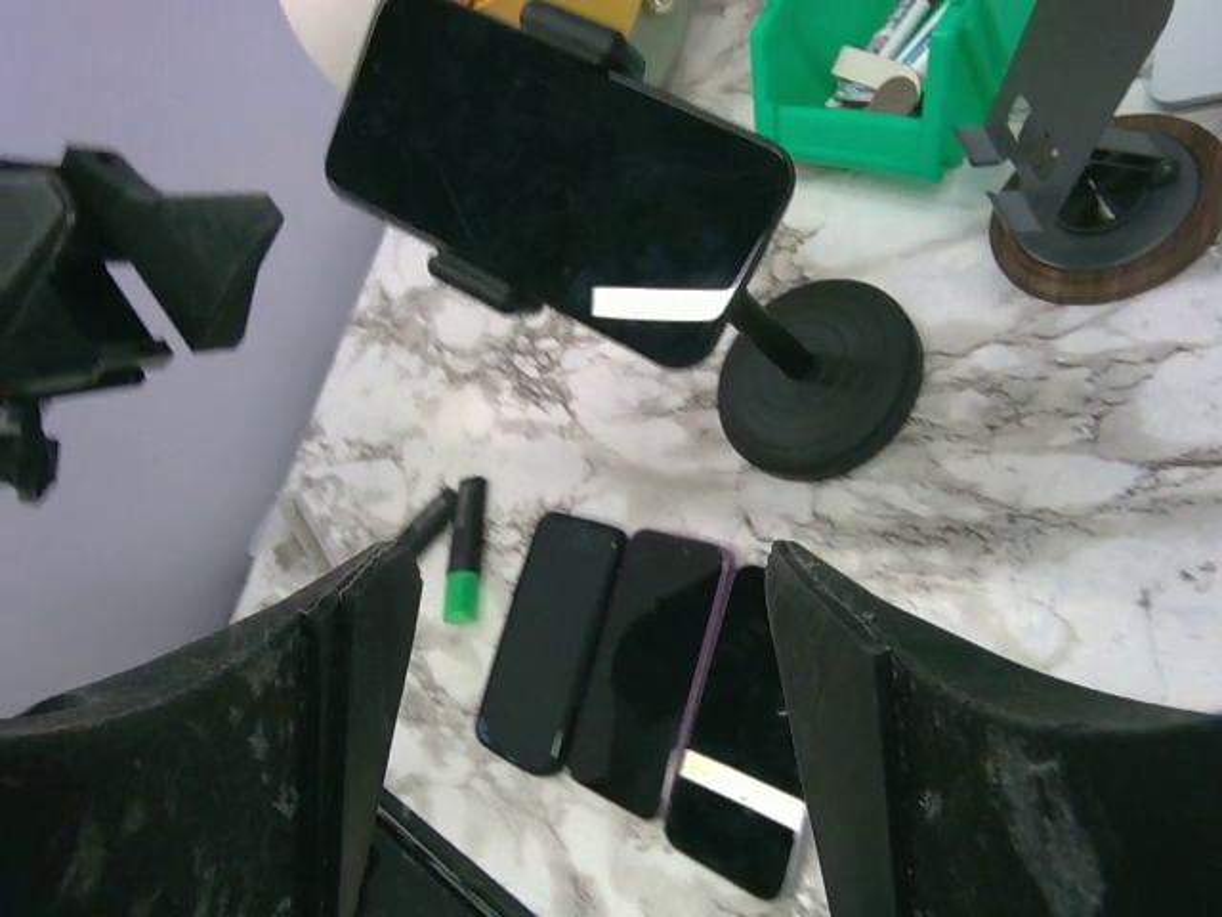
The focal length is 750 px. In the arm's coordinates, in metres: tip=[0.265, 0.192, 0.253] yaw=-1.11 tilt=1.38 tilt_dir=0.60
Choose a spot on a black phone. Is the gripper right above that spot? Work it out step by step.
Black phone: at (575, 182)
Where the gripper would land: (948, 705)
Offset right in the image ≈ -0.017 m
Offset up in the image ≈ 0.127 m
Image right, in the arm's axes = (cos(yaw), sin(yaw)) = (cos(-1.11), sin(-1.11)) = (0.445, -0.896)
Image up, in the arm's axes = (-sin(yaw), cos(yaw)) = (0.896, 0.445)
Move = offset right · image right + offset up · image up = -0.017 · (0.445, -0.896) + 0.127 · (0.896, 0.445) = (0.106, 0.072) m
Target = tip + move = (0.265, 0.192) + (0.106, 0.072) = (0.371, 0.264) m
Distance to move = √(0.106² + 0.072²) = 0.128 m
Lined up (within 0.02 m)? 0.128 ≥ 0.02, so no
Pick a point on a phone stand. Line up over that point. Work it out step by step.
Phone stand: at (1110, 205)
Where the gripper would land: (948, 705)
Offset right in the image ≈ 0.116 m
Offset up in the image ≈ 0.196 m
Image right, in the arm's axes = (cos(yaw), sin(yaw)) = (cos(-1.11), sin(-1.11)) = (0.445, -0.896)
Image up, in the arm's axes = (-sin(yaw), cos(yaw)) = (0.896, 0.445)
Move = offset right · image right + offset up · image up = 0.116 · (0.445, -0.896) + 0.196 · (0.896, 0.445) = (0.227, -0.017) m
Target = tip + move = (0.265, 0.192) + (0.227, -0.017) = (0.492, 0.175) m
Distance to move = √(0.227² + (-0.017)²) = 0.228 m
Lined up before the move (within 0.02 m)? 0.228 ≥ 0.02, so no
